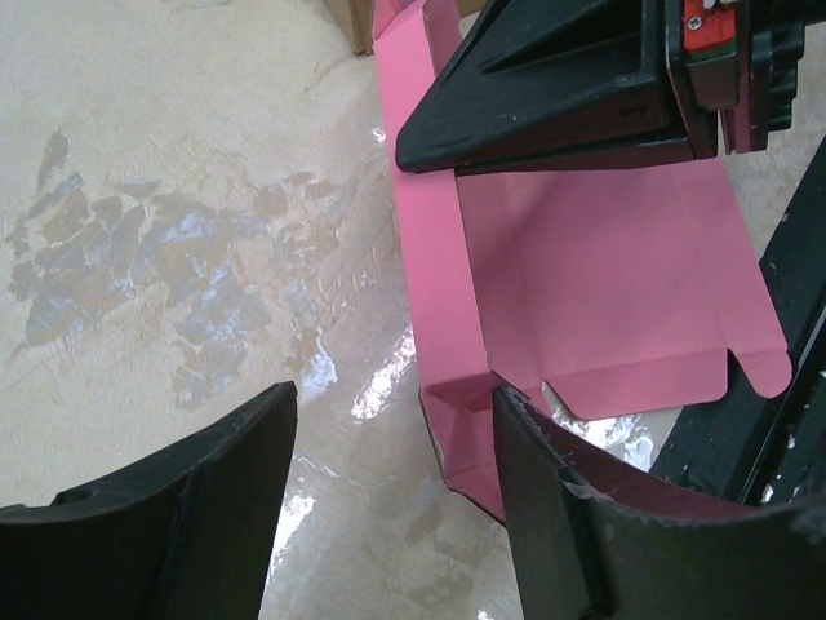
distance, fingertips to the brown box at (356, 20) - 7.7 inches
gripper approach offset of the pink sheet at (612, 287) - 3.1 inches
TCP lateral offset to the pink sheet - 3.8 inches to the right
